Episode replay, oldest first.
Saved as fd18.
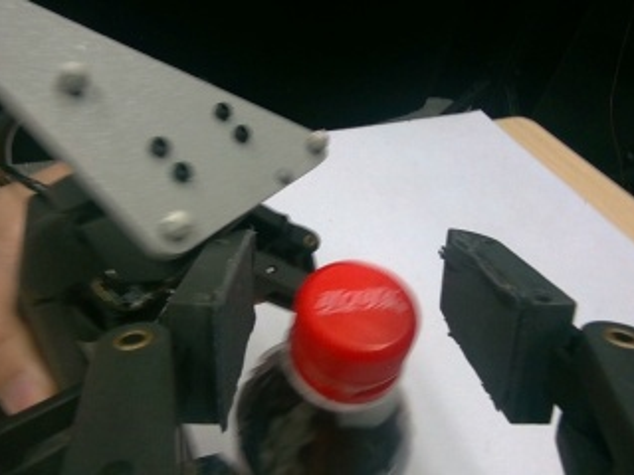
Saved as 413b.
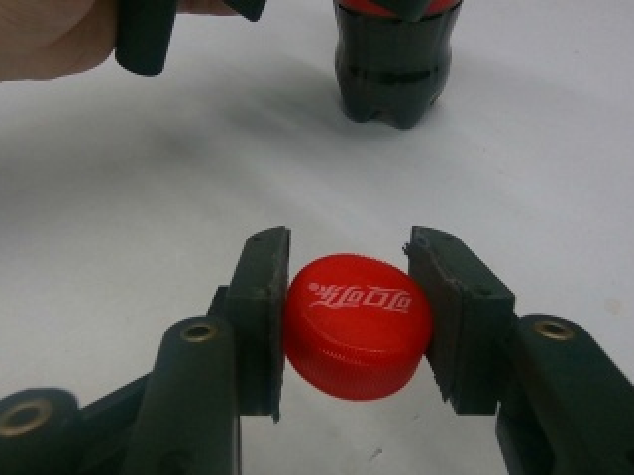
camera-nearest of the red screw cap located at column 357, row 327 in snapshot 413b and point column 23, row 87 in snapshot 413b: the red screw cap located at column 357, row 327 in snapshot 413b
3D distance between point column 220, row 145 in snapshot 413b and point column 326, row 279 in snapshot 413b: 18.1 cm
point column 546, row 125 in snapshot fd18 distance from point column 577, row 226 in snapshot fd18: 117.6 cm
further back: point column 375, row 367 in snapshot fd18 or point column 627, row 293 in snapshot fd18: point column 627, row 293 in snapshot fd18
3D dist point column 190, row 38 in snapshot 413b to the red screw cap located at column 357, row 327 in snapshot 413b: 30.7 cm
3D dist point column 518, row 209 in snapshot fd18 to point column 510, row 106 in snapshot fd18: 115.8 cm
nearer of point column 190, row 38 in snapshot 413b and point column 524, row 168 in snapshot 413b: point column 524, row 168 in snapshot 413b
